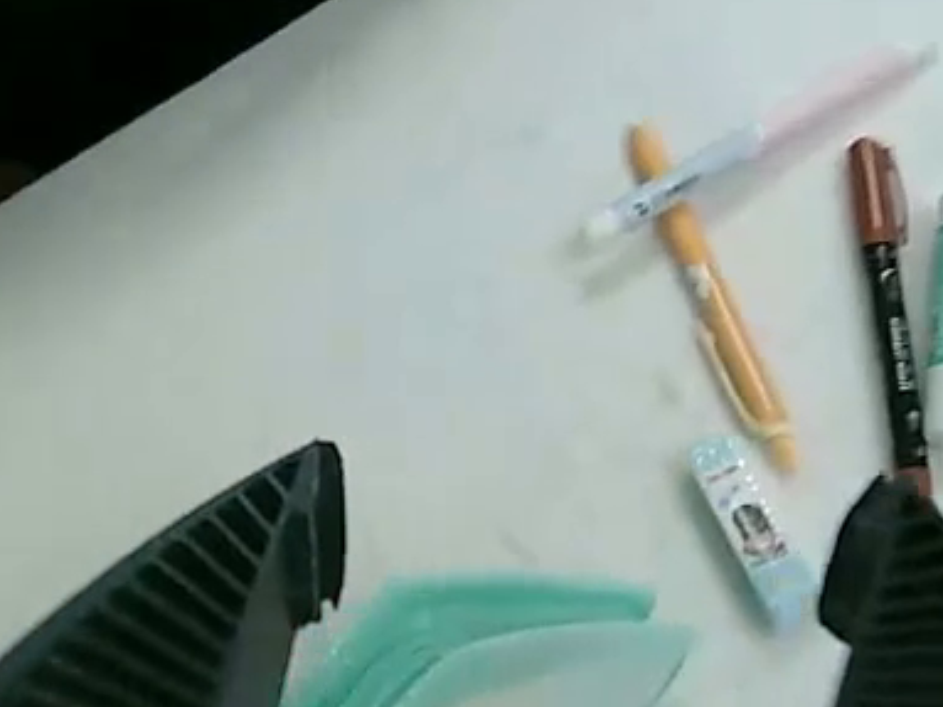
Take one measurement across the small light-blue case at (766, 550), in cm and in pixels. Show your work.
True span: about 6.0 cm
Edge pixels: (708, 439), (799, 614)
Apparent span = sqrt((799 - 708)^2 + (614 - 439)^2) = 197 px
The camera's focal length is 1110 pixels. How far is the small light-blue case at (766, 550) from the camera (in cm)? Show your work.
Depth = focal length * true span / apparent span = 1110 * 6.0 / 197 = 33.8 cm
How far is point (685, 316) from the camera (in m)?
0.390
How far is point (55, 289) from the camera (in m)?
0.507
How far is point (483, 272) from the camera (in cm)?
42.7
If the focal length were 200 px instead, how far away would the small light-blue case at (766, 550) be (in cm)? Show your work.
Depth = focal length * true span / apparent span = 200 * 6.0 / 197 = 6.1 cm
